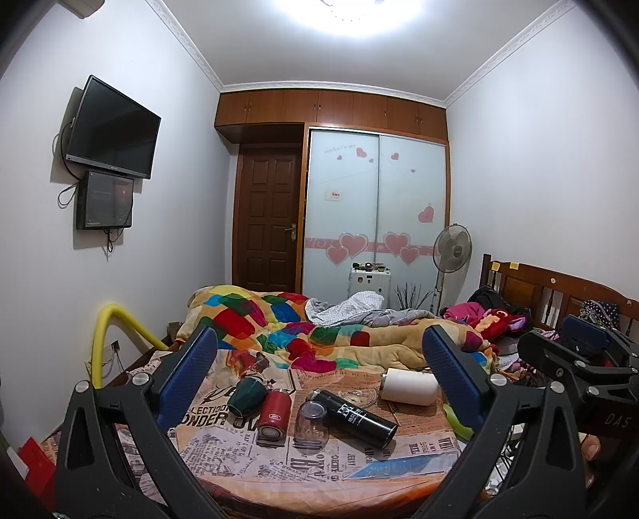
The range from the camera to the spot at 344,205 is 7.8 feet.
Of the spot at 295,205 and the spot at 411,135, the lower depth value goes to the spot at 411,135.
Seen from the camera, the spot at 311,317 lies further off than the spot at 199,313 by about 1.0 feet.
From the look of it, the spot at 246,59 is 5.4 feet from the camera.
The spot at 295,205 and the spot at 311,317 sit about 6.5 feet from each other.
The distance between the lens and the spot at 297,119 is 7.3 feet.
distance from the spot at 344,205 to the spot at 199,313 is roughly 5.8 feet
The distance of the spot at 246,59 from the spot at 297,119 is about 2.8 feet.
